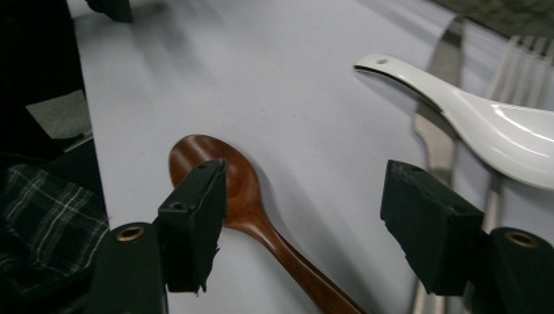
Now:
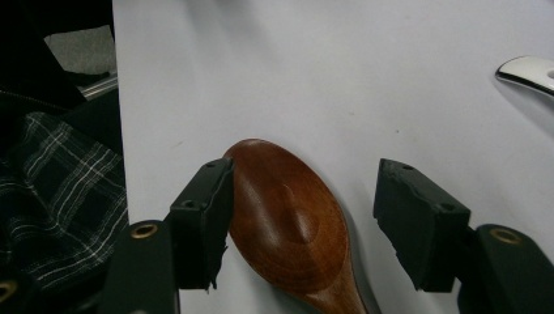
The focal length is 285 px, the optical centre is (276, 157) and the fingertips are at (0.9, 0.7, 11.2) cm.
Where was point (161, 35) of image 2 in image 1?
[123, 79]
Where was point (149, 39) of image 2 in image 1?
[114, 83]
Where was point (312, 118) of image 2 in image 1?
[237, 117]
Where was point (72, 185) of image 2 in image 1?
[49, 223]
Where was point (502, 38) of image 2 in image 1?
[357, 44]
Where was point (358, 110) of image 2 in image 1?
[268, 106]
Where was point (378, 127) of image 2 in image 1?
[282, 115]
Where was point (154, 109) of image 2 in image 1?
[121, 134]
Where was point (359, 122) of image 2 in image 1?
[270, 114]
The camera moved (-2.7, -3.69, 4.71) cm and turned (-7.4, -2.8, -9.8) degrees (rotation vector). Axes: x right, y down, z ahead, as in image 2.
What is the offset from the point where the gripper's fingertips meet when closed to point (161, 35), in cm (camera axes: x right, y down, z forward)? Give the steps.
Same point in image 1: (123, 79)
Lens distortion: small
With the camera's turn undone = (123, 79) rotated by (7.4, 2.8, 9.8) degrees = (152, 15)
Disparity in y = 15 − 35 = -20 px
Pixels from centre = 15 − 157 = -142 px
Depth = (focal length × move down − pixels from centre × move ahead) ÷ disparity = (285 × (-3.69) − (-142) × 4.71) ÷ (-20) = (-1051.65 − (-668.82)) ÷ (-20) = -382.83 ÷ (-20) = 19.1 cm
Right of the camera = (x − centre x) × depth ÷ focal length = (161 − 276) × 19.1 ÷ 285 = -7.7 cm
Down from the camera = (y − centre y) × depth ÷ focal length = (35 − 157) × 19.1 ÷ 285 = -8.2 cm
Offset = (right, down, depth) − fingertips = (-7.7, -8.2, 19.1) − (0.9, 0.7, 11.2) = (-8.6, -8.9, 7.9) cm
Between the fingers? no
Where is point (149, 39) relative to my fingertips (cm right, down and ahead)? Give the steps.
Same point in image 1: (114, 83)
Lens distortion: small
With the camera's turn undone = (114, 83) rotated by (7.4, 2.8, 9.8) degrees = (143, 18)
Disparity in y = 18 − 39 = -21 px
Pixels from centre = 18 − 157 = -139 px
Depth = (focal length × move down − pixels from centre × move ahead) ÷ disparity = (285 × (-3.69) − (-139) × 4.71) ÷ (-21) = (-1051.65 − (-654.69)) ÷ (-21) = -396.96 ÷ (-21) = 18.9 cm
Right of the camera = (x − centre x) × depth ÷ focal length = (149 − 276) × 18.9 ÷ 285 = -8.4 cm
Down from the camera = (y − centre y) × depth ÷ focal length = (39 − 157) × 18.9 ÷ 285 = -7.8 cm
Offset = (right, down, depth) − fingertips = (-8.4, -7.8, 18.9) − (0.9, 0.7, 11.2) = (-9.3, -8.5, 7.7) cm
Between the fingers? no
